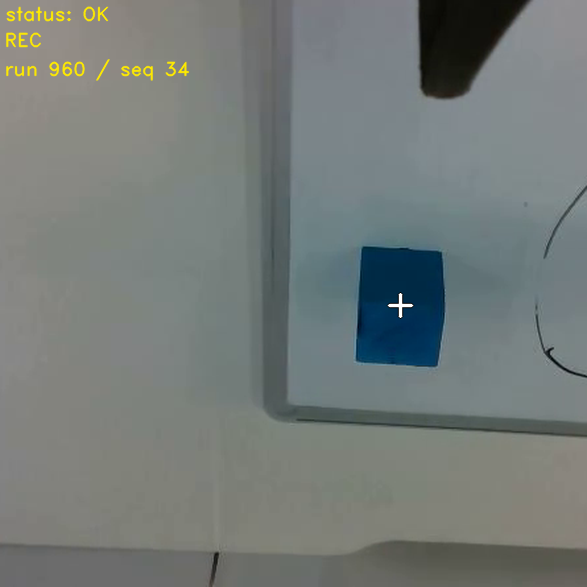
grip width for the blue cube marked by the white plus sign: 5 cm.
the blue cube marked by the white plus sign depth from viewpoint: 44 cm.
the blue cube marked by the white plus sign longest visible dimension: 7 cm.
